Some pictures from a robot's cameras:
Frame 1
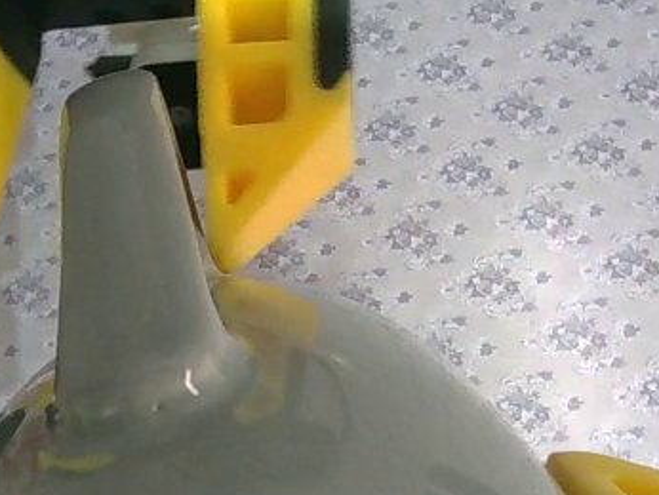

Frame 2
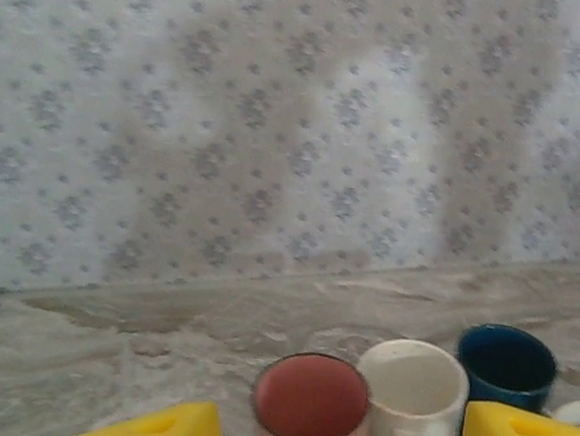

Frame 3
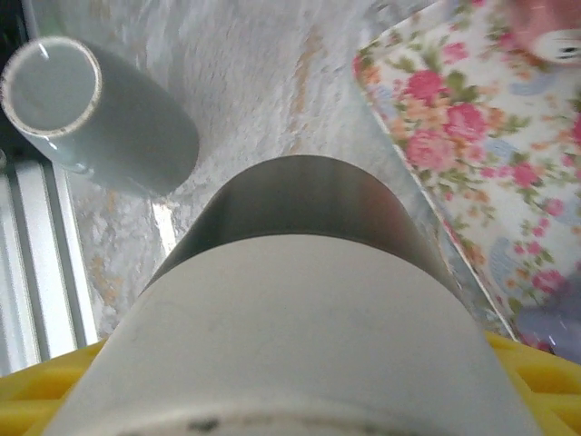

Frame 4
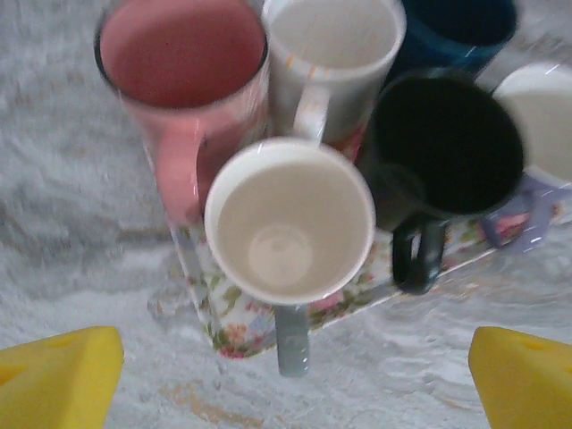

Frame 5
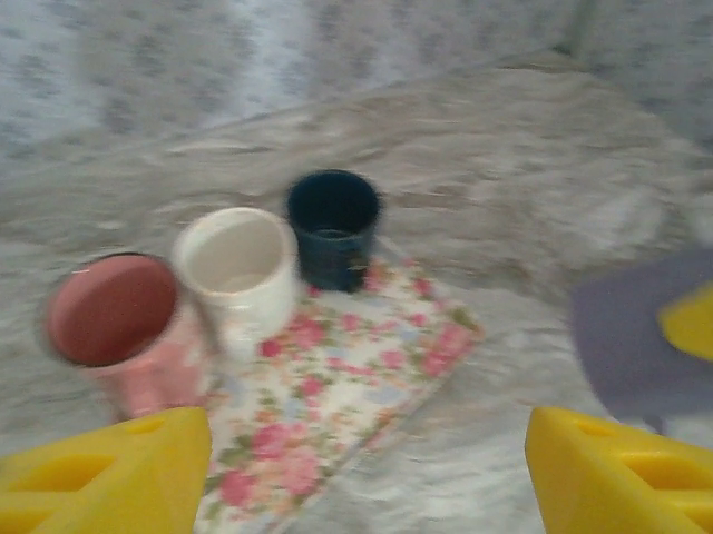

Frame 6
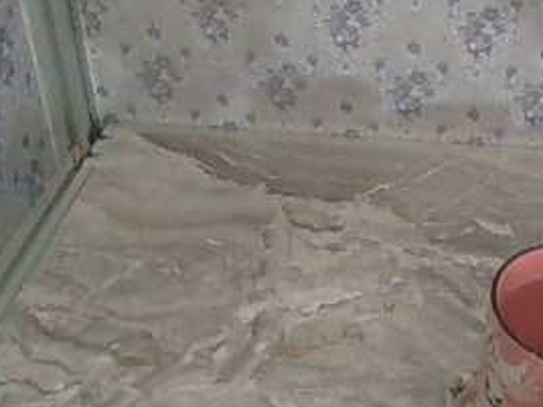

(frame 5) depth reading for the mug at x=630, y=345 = 215 millimeters
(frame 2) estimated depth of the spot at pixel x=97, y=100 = 604 millimeters
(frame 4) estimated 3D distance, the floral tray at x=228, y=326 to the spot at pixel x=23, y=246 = 163 millimeters
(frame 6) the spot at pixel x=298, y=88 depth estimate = 724 millimeters
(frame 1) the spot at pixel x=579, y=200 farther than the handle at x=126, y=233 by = 667 millimeters
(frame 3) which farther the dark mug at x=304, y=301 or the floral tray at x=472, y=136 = The floral tray
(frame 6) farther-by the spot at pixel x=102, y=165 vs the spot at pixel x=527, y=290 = 291 millimeters
